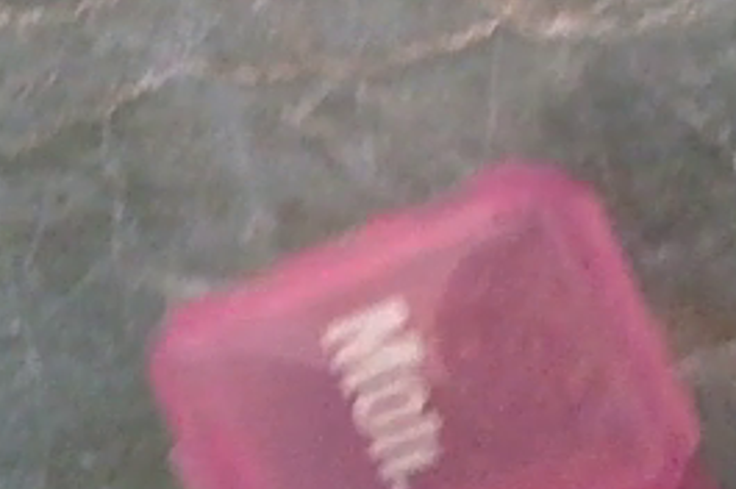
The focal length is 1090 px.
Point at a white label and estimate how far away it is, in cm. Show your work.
Location: (373, 345)
Edges: (360, 312), (424, 469)
Apparent size = √((424 − 360)² + (469 − 312)²) = 170 px
Actual size ≈ 1.3 cm
Depth = focal length × actual size / apparent size = 1090 × 1.3 / 170 = 8.3 cm
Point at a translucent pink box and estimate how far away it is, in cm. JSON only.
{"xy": [440, 390], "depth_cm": 8.6}
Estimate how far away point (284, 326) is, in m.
0.090
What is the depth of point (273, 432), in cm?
9.0
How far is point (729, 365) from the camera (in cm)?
10.1
